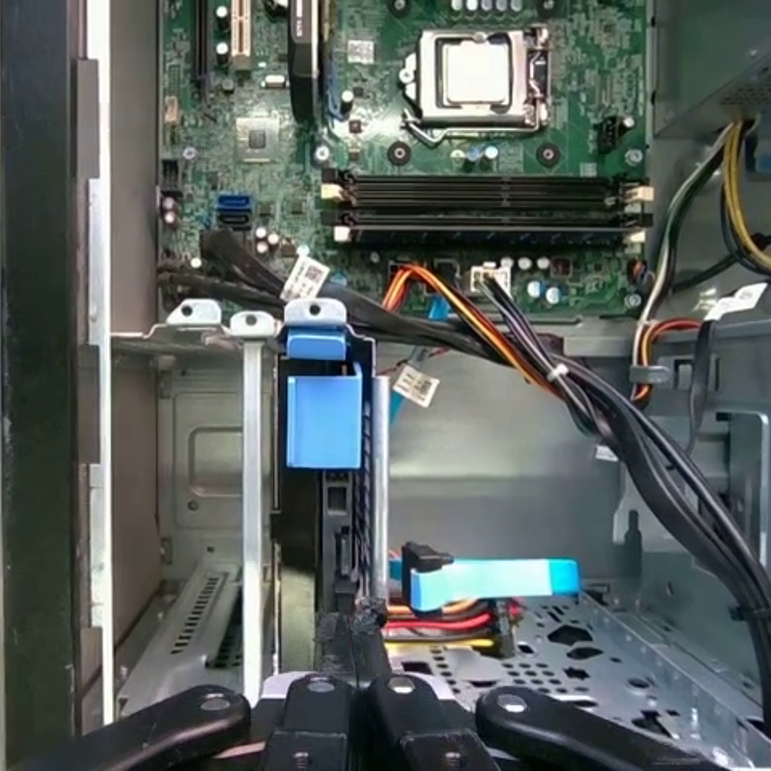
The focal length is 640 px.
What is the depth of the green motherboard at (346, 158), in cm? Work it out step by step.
Physical size: about 24.2 cm
Edge pixels: (161, 158), (643, 158)
Size in pixels = 643 - 161 = 482 px
Depth = focal length * physical size / size in pixels = 640 * 24.2 / 482 = 32.1 cm
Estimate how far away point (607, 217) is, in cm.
31.1
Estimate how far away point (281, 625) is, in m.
0.187
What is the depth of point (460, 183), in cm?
31.2
